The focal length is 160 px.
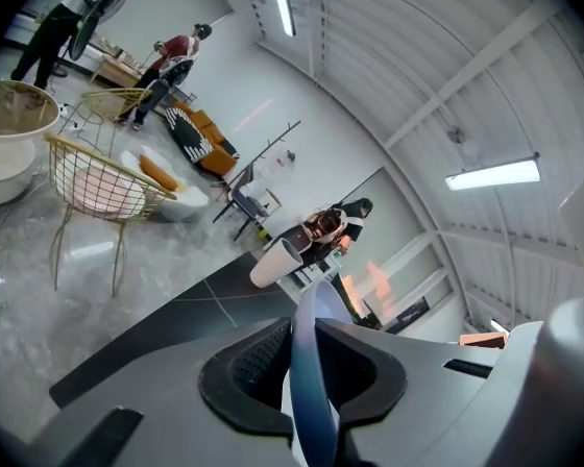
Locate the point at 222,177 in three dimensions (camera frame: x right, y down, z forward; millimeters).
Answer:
(-1309, -1063, 2790)

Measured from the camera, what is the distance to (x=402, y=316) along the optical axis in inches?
118.69

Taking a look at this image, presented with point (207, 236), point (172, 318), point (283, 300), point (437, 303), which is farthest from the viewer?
point (437, 303)

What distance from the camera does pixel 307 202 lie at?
2732 mm

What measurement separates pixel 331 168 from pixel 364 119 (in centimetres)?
105.7

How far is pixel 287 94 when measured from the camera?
2475 mm

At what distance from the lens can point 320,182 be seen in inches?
105.04

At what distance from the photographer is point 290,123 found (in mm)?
2555

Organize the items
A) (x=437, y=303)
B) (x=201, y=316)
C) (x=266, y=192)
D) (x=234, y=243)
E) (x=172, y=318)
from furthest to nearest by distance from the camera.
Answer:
1. (x=437, y=303)
2. (x=266, y=192)
3. (x=234, y=243)
4. (x=201, y=316)
5. (x=172, y=318)

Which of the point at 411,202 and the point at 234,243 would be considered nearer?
the point at 234,243

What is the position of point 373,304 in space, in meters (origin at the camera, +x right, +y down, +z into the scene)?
(1.719, 1.495, 2.908)

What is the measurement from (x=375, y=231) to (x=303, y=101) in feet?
9.168

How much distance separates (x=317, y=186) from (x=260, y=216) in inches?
47.05

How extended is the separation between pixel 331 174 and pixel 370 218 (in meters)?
1.077

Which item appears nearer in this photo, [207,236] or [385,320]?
[207,236]

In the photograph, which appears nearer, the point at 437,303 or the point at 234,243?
the point at 234,243

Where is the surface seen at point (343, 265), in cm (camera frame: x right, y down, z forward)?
(97.7, 60.0, 286.8)

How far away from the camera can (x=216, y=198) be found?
2.212 m

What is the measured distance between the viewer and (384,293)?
2865mm

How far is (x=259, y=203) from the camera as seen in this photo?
7.603 feet

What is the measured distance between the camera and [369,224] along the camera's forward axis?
2.747 metres

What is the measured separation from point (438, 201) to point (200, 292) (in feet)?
11.196

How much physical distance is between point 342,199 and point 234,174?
6.629 ft
